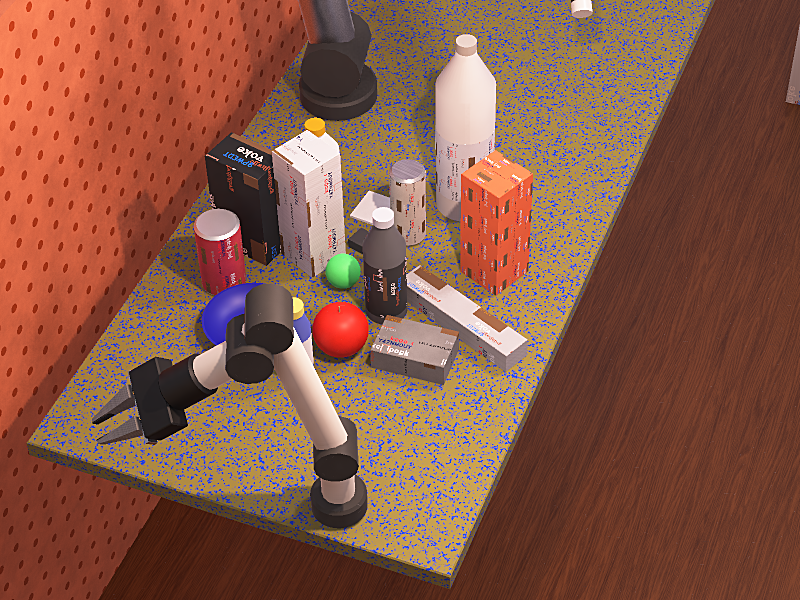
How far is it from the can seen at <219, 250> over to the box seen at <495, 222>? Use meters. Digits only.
0.40
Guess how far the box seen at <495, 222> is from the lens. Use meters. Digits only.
2.44
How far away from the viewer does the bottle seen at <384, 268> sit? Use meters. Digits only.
2.43
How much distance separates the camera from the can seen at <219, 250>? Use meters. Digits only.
2.48
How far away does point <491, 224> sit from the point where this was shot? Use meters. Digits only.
2.45
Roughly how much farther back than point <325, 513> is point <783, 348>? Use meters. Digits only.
1.42
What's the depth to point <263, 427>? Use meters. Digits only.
2.38
